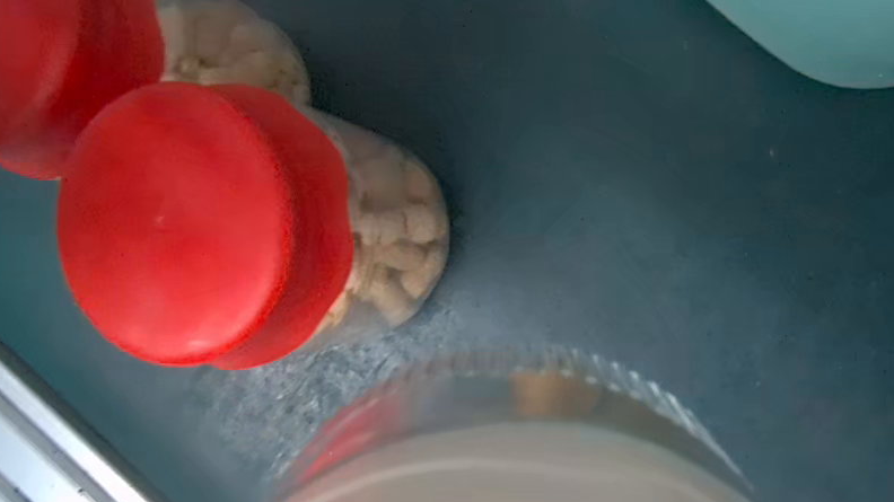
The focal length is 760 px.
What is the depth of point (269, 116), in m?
0.189
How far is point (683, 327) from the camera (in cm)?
28.7
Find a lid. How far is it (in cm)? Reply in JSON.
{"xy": [204, 200], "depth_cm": 17.8}
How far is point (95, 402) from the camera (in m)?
0.346
